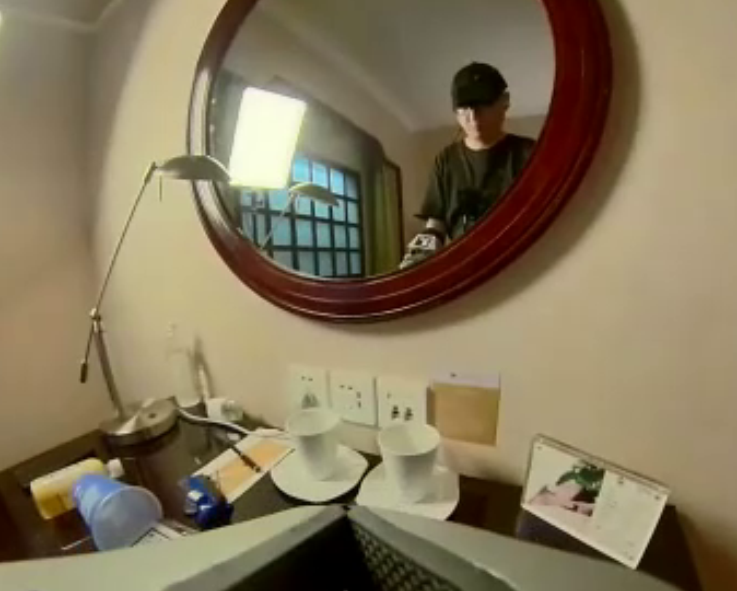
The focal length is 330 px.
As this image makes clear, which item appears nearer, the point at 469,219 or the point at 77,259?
the point at 469,219

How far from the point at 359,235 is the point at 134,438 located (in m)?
0.613

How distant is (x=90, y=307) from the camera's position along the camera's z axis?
1.026 metres

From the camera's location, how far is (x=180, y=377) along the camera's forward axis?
0.738m

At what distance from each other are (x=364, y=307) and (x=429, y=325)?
103 mm

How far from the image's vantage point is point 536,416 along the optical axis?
0.425 m

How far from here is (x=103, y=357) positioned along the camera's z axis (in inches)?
23.54

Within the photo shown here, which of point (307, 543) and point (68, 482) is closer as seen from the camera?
point (307, 543)

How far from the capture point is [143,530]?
29.1 centimetres

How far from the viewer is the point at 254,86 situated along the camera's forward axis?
0.584m

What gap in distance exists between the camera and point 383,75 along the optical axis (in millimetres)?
472

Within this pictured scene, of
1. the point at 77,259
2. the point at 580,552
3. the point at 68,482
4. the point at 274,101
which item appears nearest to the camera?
the point at 580,552

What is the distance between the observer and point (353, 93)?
1.634 ft

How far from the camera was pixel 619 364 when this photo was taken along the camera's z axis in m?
0.370

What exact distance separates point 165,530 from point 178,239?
0.660 metres

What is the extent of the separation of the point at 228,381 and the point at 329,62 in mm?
690

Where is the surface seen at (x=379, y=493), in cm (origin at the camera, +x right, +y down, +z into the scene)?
(1.9, 28.0, 42.0)

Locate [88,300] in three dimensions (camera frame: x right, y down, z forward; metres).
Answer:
(-1.062, -0.005, 1.019)

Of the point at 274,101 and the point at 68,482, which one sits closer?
the point at 68,482

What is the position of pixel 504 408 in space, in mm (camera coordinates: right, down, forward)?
(199, 160, 447)

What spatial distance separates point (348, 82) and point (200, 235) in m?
0.461

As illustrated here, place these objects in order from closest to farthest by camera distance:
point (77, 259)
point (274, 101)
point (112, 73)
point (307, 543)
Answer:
point (307, 543)
point (274, 101)
point (112, 73)
point (77, 259)

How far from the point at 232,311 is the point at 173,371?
0.249 metres
